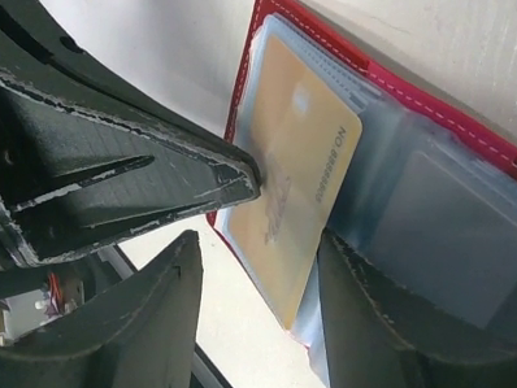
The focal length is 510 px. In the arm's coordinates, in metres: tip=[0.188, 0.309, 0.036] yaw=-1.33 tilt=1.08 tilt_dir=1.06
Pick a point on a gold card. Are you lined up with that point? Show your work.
Gold card: at (305, 131)
Where the gripper would land if it went straight down: (312, 226)
Offset right in the image: about -0.005 m
Offset up in the image: about 0.030 m
Image right, in the arm's axes = (cos(yaw), sin(yaw)) = (cos(-1.33), sin(-1.33)) = (0.238, -0.971)
Image up, in the arm's axes = (-sin(yaw), cos(yaw)) = (0.971, 0.238)
Move = offset right * image right + offset up * image up = -0.005 * (0.238, -0.971) + 0.030 * (0.971, 0.238) = (0.028, 0.012) m
Goal = tip + move = (0.188, 0.309) + (0.028, 0.012) = (0.216, 0.321) m
Distance to move = sqrt(0.028^2 + 0.012^2) = 0.030 m
Lined up (within 0.02 m)? 0.030 >= 0.02, so no
